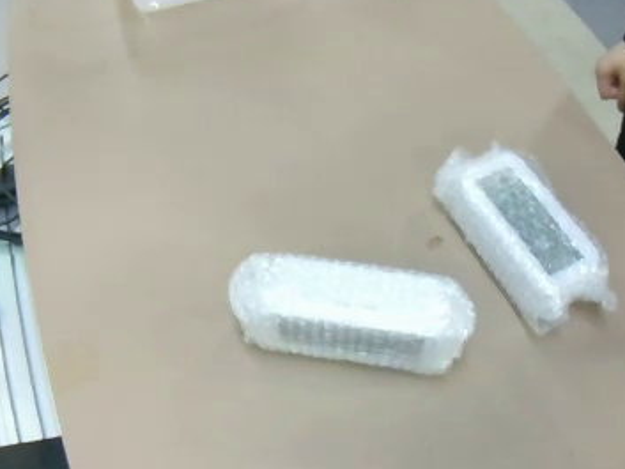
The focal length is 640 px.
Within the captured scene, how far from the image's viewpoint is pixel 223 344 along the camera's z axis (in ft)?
1.703

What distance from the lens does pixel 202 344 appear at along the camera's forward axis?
20.42 inches

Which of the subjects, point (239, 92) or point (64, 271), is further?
point (239, 92)

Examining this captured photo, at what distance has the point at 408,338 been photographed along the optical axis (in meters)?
0.444

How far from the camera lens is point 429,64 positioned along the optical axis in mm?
695

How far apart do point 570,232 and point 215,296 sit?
307 millimetres

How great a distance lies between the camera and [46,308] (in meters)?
0.540

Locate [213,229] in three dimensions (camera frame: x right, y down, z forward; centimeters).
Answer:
(-9.0, -0.6, 58.0)

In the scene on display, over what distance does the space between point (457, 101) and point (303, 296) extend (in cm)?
32.3

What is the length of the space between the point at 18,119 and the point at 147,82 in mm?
152

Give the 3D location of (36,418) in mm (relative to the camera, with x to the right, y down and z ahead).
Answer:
(-301, 188, 631)

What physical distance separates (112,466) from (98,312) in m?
0.136

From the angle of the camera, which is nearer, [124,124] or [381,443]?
[381,443]

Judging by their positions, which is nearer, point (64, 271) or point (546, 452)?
point (546, 452)

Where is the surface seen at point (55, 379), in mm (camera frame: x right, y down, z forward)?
(-218, 116, 503)

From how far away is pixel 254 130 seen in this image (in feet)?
2.110

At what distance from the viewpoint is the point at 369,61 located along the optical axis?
69.6 cm

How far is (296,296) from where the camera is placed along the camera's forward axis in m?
0.453

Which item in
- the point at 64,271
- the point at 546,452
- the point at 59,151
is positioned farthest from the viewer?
the point at 59,151

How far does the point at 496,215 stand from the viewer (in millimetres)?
526

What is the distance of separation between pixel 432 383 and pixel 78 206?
1.212 feet

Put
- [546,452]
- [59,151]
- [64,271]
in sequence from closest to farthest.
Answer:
[546,452] → [64,271] → [59,151]

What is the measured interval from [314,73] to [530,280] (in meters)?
0.332
